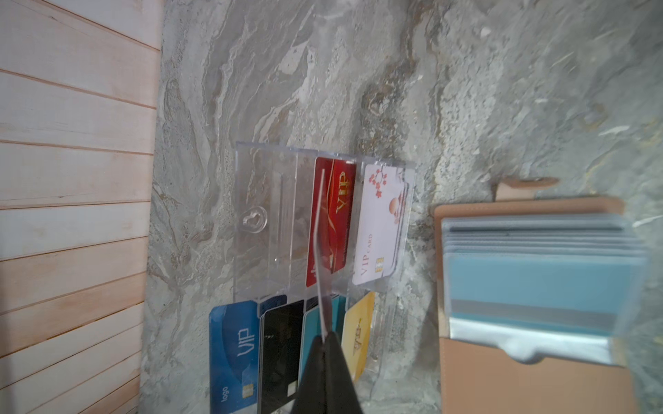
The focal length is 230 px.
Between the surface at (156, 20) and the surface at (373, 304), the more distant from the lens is the surface at (156, 20).
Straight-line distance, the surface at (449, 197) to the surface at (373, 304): 11 cm.
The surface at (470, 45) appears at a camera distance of 17 cm.
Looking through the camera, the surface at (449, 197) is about 19 cm away.
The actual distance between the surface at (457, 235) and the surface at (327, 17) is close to 21 cm.
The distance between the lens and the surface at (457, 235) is 16 cm.
